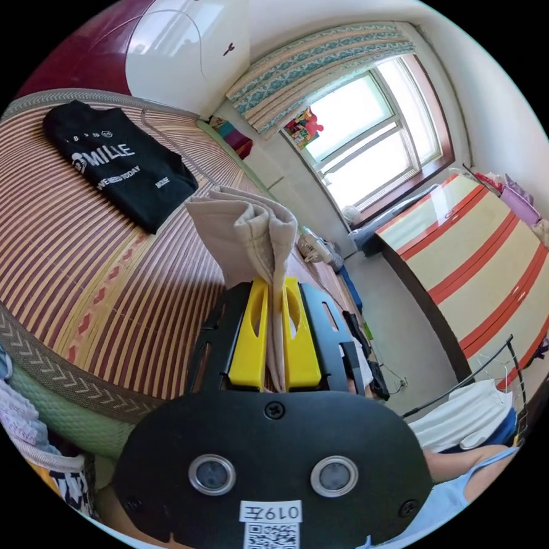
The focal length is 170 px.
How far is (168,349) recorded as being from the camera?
0.227 meters

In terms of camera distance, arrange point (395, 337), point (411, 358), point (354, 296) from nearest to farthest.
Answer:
1. point (411, 358)
2. point (395, 337)
3. point (354, 296)

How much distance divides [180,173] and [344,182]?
2873mm

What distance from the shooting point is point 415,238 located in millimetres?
1756

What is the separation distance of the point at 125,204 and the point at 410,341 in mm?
2741

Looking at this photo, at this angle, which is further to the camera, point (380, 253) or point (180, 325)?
point (380, 253)

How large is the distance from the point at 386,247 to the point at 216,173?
2347 millimetres

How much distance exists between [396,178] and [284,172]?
2326 mm

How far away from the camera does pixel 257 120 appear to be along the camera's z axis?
1.457m

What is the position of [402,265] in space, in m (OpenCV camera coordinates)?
(1.649, -0.122, 1.891)

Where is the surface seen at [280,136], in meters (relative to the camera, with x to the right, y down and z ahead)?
(0.087, -1.701, 1.745)

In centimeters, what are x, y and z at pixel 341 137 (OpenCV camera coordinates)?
(103.7, -207.9, 204.6)

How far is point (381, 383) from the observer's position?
1.172 m

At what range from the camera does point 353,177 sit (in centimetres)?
255.1

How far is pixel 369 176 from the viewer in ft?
8.394

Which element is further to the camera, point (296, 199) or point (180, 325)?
point (296, 199)

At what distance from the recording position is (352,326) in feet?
4.516

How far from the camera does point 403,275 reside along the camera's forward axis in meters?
2.040

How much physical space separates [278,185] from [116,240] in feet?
7.374

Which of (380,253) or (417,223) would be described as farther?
(380,253)

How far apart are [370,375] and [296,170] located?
7.690 feet

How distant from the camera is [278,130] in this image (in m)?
1.603

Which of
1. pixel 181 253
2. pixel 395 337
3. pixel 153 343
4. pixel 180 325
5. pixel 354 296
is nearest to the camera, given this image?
pixel 153 343
